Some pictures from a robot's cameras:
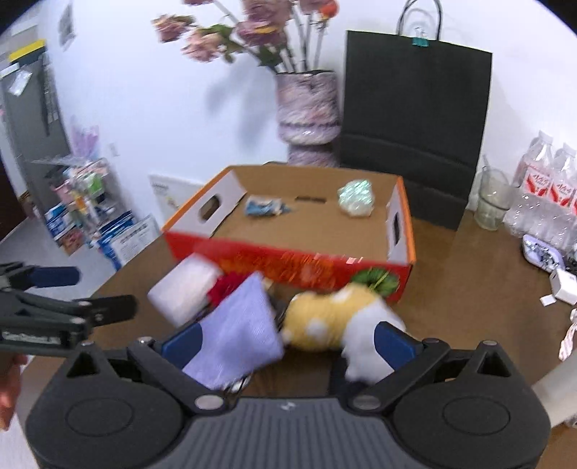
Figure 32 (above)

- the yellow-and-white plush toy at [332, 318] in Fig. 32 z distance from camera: 24.7 centimeters
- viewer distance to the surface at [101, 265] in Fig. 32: 158.2 centimeters
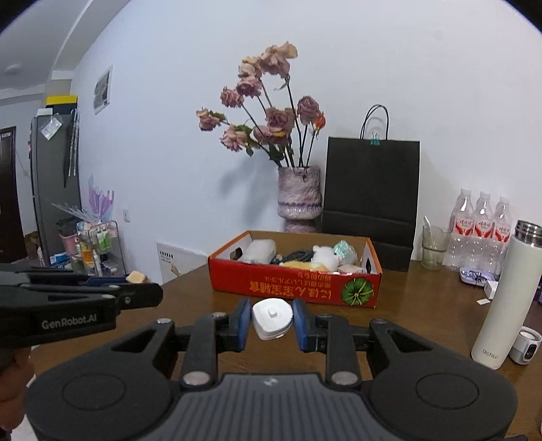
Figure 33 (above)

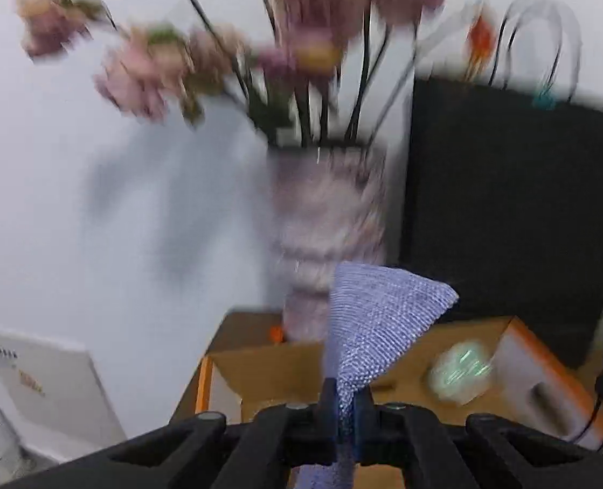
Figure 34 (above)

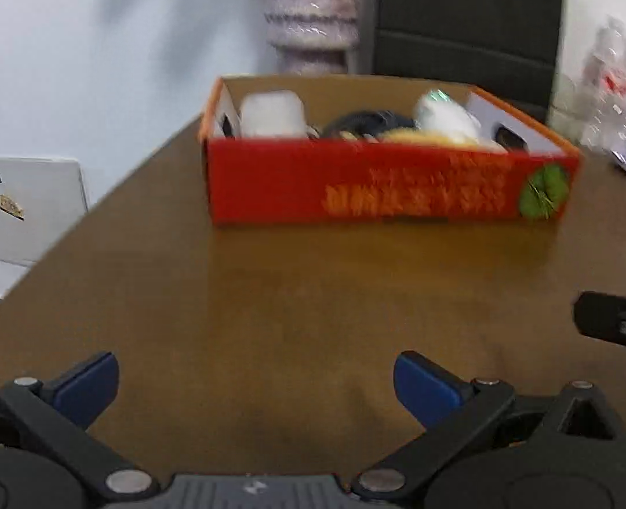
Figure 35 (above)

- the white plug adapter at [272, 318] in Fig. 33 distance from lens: 12.3 centimeters
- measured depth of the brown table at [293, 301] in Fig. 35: 25.9 centimeters
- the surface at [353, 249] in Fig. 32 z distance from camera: 38.7 centimeters
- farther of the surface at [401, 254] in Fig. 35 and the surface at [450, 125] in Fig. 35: The surface at [450, 125] in Fig. 35
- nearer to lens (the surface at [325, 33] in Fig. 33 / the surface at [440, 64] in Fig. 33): The surface at [440, 64] in Fig. 33
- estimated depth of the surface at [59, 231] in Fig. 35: 89.6 centimeters
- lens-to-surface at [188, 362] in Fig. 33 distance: 6.3 centimeters
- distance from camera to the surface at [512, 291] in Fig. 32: 30.2 centimeters
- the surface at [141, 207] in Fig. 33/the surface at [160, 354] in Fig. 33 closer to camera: The surface at [160, 354] in Fig. 33
